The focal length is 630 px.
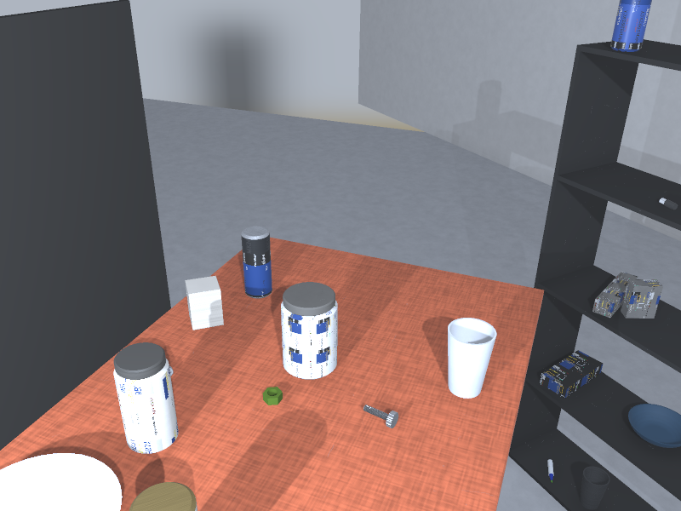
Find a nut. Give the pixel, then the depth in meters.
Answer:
[272,395], 0.961 meters

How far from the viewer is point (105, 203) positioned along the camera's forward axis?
4.549 feet

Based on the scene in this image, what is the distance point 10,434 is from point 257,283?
0.590 meters

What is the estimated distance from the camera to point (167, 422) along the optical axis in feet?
2.760

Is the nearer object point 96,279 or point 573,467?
point 96,279

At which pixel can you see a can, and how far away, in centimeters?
(256, 261), 117.3 centimeters

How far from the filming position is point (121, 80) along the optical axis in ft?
4.467

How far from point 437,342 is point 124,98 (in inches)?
34.12

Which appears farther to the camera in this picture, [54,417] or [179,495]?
[54,417]

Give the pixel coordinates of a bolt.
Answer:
[384,416]

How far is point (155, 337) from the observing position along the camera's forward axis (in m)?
1.095

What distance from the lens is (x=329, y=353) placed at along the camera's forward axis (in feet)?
3.228

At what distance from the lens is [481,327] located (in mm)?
961

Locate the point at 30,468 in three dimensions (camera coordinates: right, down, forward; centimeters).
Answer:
(-38.9, 26.7, 78.4)

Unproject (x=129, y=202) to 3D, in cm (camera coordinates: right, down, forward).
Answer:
(-49.2, -12.4, 146.1)

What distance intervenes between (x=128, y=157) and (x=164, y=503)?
3.210ft

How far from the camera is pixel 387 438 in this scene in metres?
0.885

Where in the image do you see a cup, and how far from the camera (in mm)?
[468,355], 915 mm

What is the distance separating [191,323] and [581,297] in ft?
3.435

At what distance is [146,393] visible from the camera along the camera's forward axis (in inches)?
31.53

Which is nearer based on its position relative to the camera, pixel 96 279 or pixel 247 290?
pixel 247 290
